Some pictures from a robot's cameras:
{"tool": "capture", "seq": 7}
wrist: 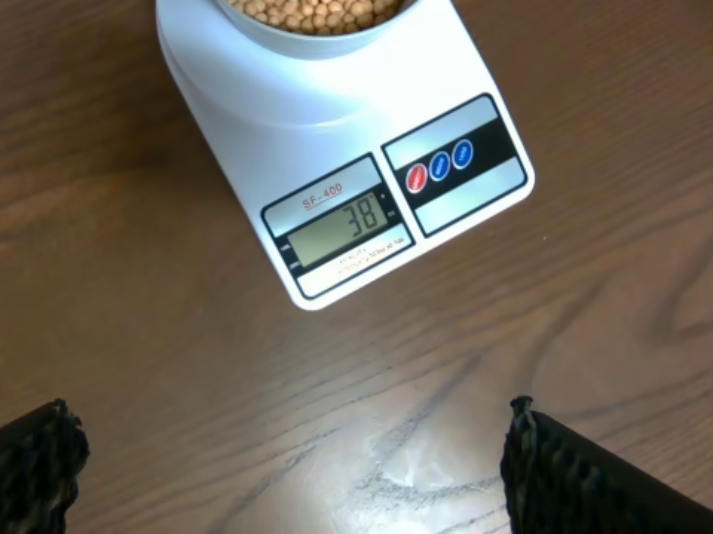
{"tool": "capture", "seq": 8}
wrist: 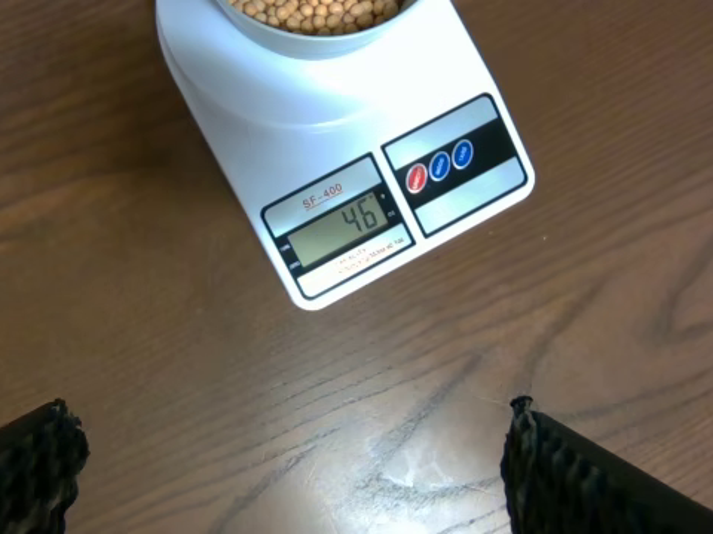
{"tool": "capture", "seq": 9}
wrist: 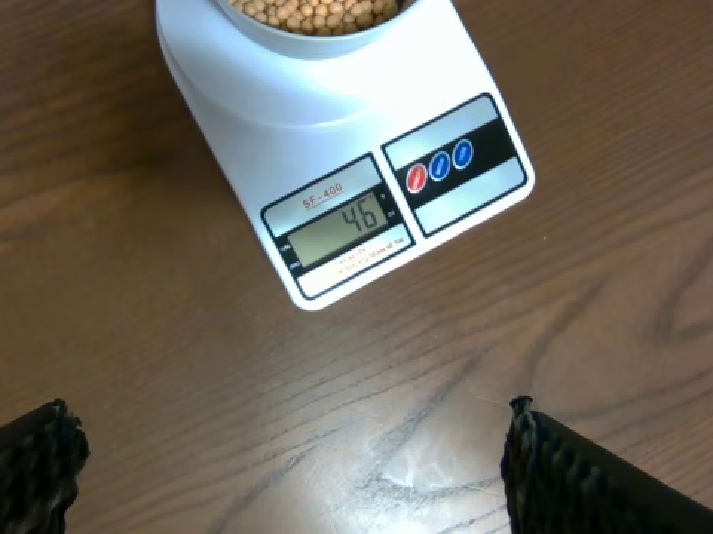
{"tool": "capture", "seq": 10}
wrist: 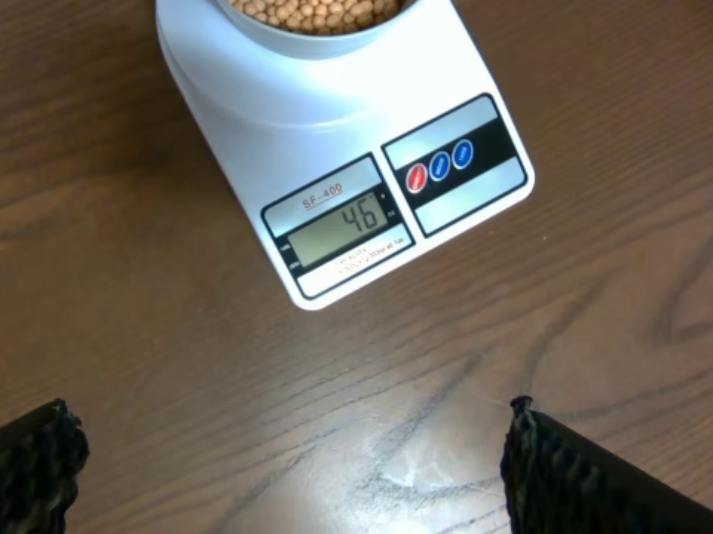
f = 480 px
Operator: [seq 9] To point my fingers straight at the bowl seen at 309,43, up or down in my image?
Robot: Looks like up.
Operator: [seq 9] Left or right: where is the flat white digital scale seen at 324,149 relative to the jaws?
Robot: I'd say right.
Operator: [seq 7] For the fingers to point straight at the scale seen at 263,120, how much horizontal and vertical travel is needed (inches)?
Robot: Jog 0.6 inches left and 1.3 inches up.
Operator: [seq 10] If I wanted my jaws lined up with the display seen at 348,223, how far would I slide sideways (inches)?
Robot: 1.1 inches right, roughly.
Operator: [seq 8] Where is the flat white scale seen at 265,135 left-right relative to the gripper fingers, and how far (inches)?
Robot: Roughly 0.7 inches left.
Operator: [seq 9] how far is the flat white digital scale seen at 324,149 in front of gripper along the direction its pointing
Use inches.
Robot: I'd say 7.2 inches.
